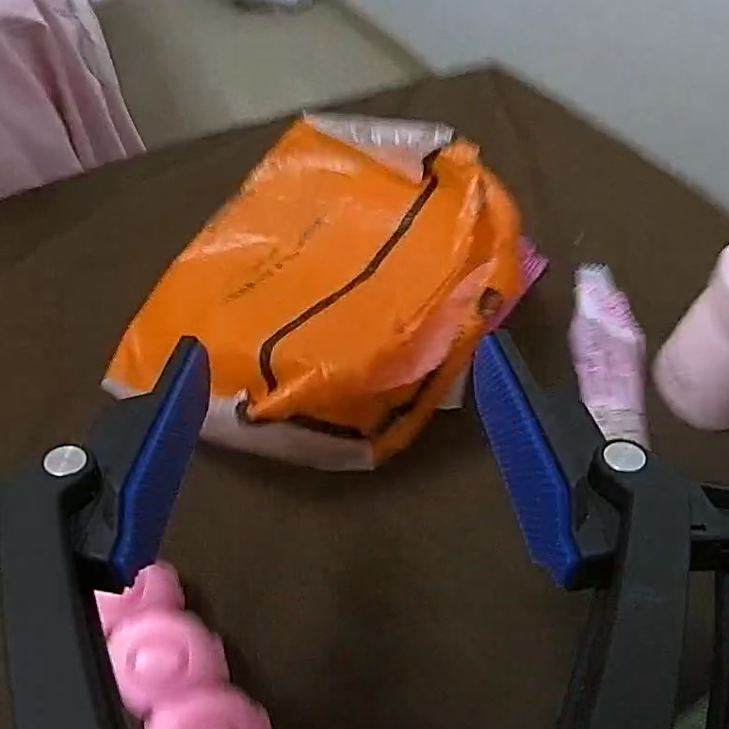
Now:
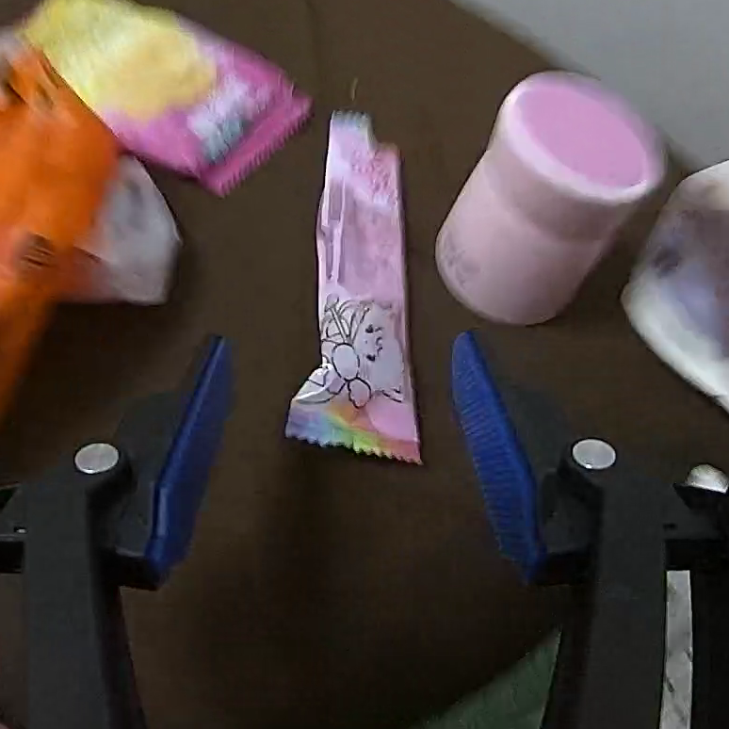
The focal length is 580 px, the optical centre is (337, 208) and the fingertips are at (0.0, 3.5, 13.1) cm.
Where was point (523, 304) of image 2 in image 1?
[725, 413]
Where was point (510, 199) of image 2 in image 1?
[725, 330]
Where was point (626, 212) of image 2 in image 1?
out of view
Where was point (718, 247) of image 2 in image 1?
out of view
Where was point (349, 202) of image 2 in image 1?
[602, 334]
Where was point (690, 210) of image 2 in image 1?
out of view
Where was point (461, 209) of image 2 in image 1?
[683, 339]
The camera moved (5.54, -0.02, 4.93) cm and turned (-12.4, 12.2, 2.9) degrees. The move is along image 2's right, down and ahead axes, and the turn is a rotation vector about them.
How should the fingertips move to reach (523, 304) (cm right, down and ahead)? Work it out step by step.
Same point in image 1: (725, 413)
Lens distortion: too large to triangulate
Depth ~ 17.7 cm
Right of the camera ~ 5.9 cm
Down from the camera ~ 3.1 cm
From the fingertips = (right, down, depth) - fingertips = (5.9, 3.1, 17.7) - (0.0, 3.5, 13.1) = (5.9, -0.4, 4.6) cm
Between the fingers? no
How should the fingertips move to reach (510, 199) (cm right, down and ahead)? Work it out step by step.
Same point in image 1: (725, 330)
Lens distortion: too large to triangulate
Depth ~ 15.7 cm
Right of the camera = (x - centre x) * depth / focal length = (510 - 337) * 15.7 / 580 = 4.7 cm
Down from the camera = (y - centre y) * depth / focal length = (199 - 208) * 15.7 / 580 = -0.2 cm
From the fingertips = (right, down, depth) - fingertips = (4.7, -0.2, 15.7) - (0.0, 3.5, 13.1) = (4.7, -3.7, 2.6) cm
Between the fingers? no
